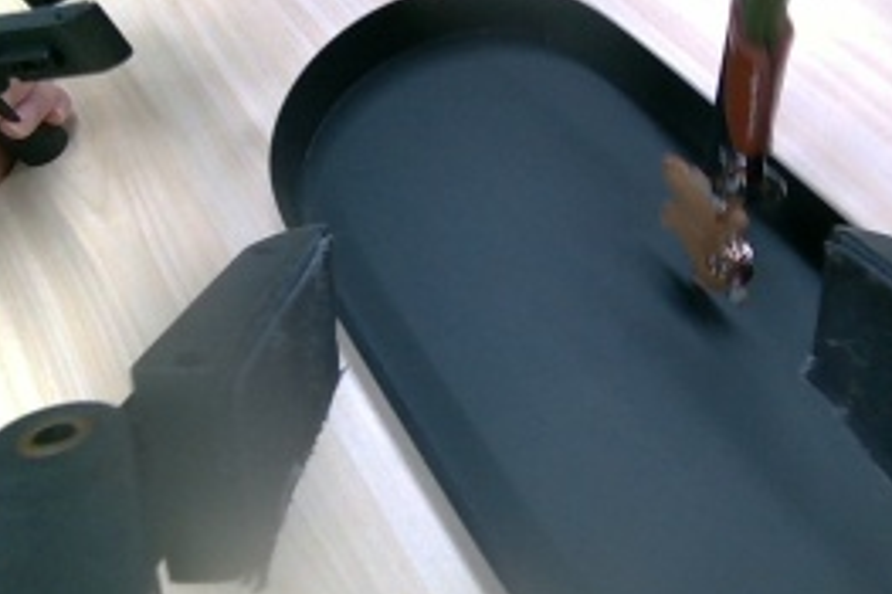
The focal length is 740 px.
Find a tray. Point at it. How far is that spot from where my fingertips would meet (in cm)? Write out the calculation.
Where the fingertips would meet: at (569, 269), depth ≈ 11.2 cm
Tray: at (680, 507), depth ≈ 23.0 cm
Ahead = object depth - fingertip depth = 23.0 - 11.2 = 11.8 cm
Right of the fingertips ≈ 4.4 cm
Down from the fingertips ≈ 8.1 cm
Distance = sqrt(ahead^2 + right^2 + down^2) = sqrt(11.8^2 + 4.4^2 + 8.1^2) = 15.0 cm
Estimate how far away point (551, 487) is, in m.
0.238
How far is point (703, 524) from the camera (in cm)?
22.7
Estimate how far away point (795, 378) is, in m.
0.246
